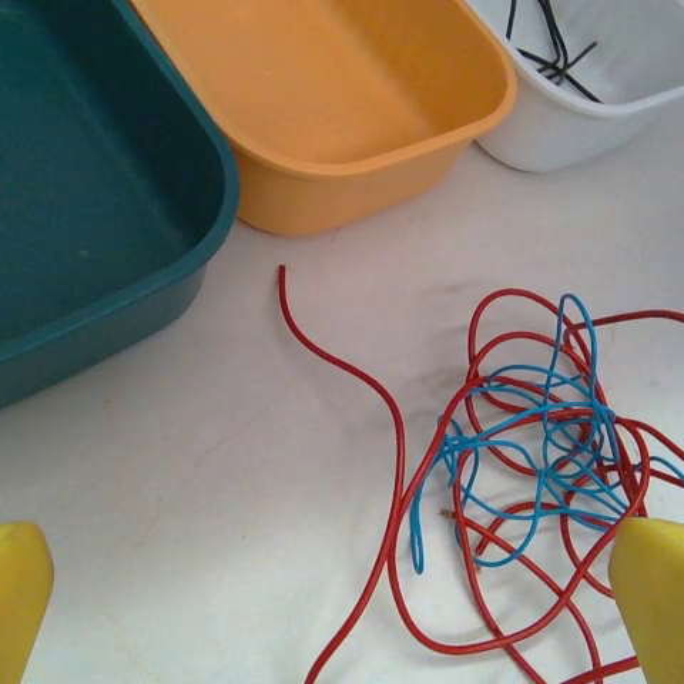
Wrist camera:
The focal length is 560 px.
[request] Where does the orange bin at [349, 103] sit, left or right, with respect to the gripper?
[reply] right
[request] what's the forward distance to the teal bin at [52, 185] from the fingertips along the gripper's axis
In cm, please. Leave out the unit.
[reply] 19.4
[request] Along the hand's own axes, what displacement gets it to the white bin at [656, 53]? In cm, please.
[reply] right by 21.7, up by 8.5 and forward by 34.2
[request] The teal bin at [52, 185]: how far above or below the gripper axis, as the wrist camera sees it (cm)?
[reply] up by 2.5
